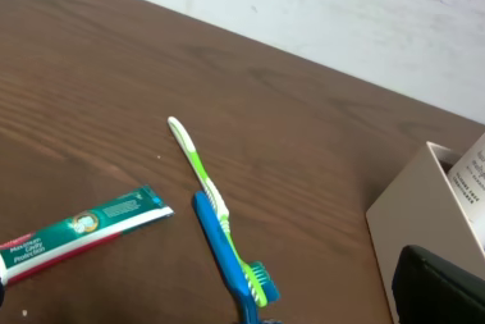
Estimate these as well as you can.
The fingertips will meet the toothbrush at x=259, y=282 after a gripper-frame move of 0.047 meters to the right, 0.143 meters down and 0.129 meters forward.
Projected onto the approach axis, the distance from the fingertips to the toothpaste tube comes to 0.113 meters.
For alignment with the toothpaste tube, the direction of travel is left.
